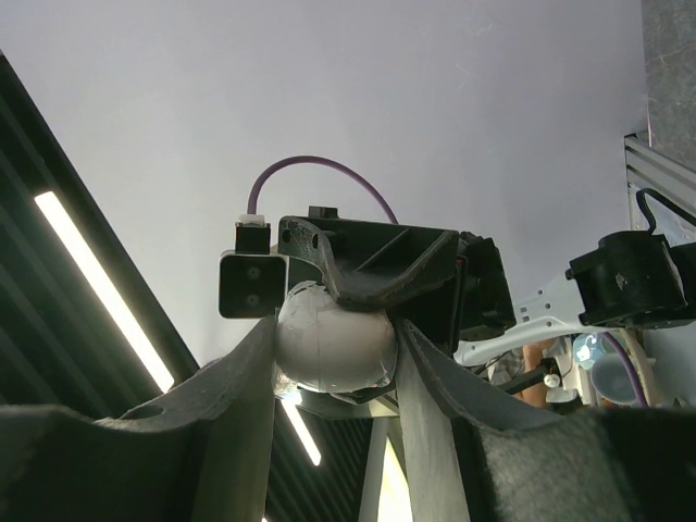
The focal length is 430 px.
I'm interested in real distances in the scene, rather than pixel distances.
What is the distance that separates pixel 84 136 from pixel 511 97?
28.59 inches

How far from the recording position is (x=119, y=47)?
0.671 metres

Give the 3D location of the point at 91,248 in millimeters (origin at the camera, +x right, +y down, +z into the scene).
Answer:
(-1162, -62, 1928)

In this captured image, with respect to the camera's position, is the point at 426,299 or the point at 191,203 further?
the point at 191,203

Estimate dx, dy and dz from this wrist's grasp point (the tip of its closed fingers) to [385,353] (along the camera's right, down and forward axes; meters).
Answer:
(0.014, 0.008, -0.014)

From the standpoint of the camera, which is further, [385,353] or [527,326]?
[527,326]

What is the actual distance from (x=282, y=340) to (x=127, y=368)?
2.081 metres

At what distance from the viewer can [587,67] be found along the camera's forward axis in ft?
1.935

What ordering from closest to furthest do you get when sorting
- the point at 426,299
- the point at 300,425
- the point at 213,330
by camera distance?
the point at 426,299, the point at 213,330, the point at 300,425

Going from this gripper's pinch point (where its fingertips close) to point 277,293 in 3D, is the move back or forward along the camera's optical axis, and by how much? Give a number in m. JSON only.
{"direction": "forward", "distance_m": 0.132}

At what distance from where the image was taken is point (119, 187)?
0.794 metres

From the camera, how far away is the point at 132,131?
73.6cm

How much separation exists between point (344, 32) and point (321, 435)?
369.0cm

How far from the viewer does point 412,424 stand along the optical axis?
97mm

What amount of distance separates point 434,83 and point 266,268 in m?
0.483

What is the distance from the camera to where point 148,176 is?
0.775 metres

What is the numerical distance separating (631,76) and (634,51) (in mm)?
32

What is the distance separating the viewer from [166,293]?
898 millimetres

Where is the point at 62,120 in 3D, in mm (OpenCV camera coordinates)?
(-503, -251, 745)

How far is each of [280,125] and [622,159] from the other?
0.535m

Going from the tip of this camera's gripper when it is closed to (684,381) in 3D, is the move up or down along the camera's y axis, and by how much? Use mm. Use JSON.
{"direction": "down", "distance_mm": 156}

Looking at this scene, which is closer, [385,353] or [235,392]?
[235,392]

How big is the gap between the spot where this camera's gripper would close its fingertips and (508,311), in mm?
235

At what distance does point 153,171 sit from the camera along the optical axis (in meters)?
0.768

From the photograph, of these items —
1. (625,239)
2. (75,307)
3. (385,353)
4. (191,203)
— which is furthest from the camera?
(75,307)

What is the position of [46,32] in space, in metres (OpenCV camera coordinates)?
(-0.481, -0.369, 0.676)

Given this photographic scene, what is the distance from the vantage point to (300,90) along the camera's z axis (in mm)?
665
